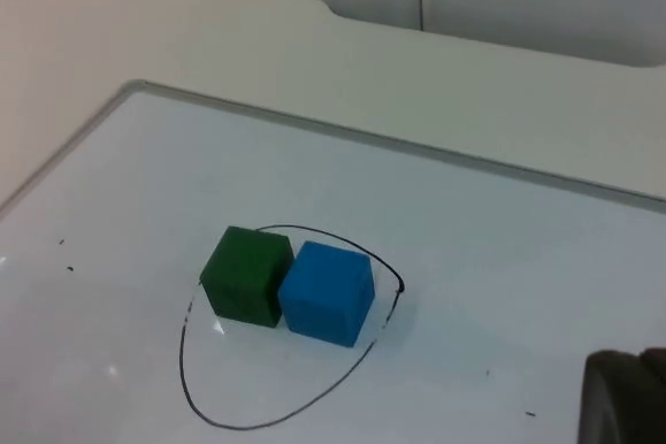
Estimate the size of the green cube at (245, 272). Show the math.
Actual size ≈ 6.5 cm
Opposite edges: (235, 319), (255, 230)
Size in the image = √((255 - 235)² + (319 - 230)²) = 91 px
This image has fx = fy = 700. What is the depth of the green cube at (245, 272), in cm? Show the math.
Distance from the camera = focal length × actual size / size in the image = 700 × 6.5 / 91 = 50.0 cm
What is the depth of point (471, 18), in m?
0.77
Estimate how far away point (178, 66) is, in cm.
76.2
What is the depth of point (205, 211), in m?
0.60
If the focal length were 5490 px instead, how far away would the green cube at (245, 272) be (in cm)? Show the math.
Distance from the camera = focal length × actual size / size in the image = 5490 × 6.5 / 91 = 392.1 cm
